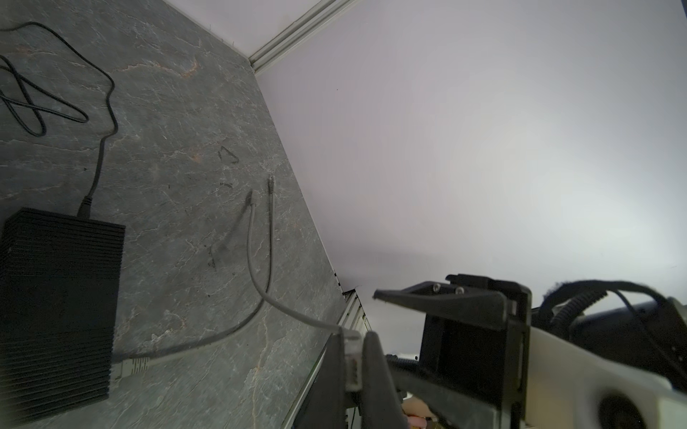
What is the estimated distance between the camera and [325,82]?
27.93 inches

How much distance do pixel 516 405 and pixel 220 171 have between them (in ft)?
1.515

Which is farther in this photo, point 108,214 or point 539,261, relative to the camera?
point 539,261

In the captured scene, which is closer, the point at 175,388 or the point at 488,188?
the point at 175,388

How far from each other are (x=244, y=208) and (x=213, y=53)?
0.351 metres

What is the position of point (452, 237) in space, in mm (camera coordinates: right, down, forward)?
(296, 69, 682)

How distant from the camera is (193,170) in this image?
0.373 m

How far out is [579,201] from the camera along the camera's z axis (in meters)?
0.596

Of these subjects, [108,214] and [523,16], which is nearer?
[108,214]

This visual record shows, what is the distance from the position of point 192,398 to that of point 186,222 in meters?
0.196

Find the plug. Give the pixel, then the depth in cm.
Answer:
(352, 356), 8.0 cm

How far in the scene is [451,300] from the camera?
0.479 ft

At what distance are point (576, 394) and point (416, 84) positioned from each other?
0.671 metres

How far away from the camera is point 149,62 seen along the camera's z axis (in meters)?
0.372

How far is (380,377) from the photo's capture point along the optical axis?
2.84 inches

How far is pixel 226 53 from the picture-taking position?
0.583 meters

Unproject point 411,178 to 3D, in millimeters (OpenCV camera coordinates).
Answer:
(181, -86, 687)

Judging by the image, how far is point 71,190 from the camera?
0.770 ft
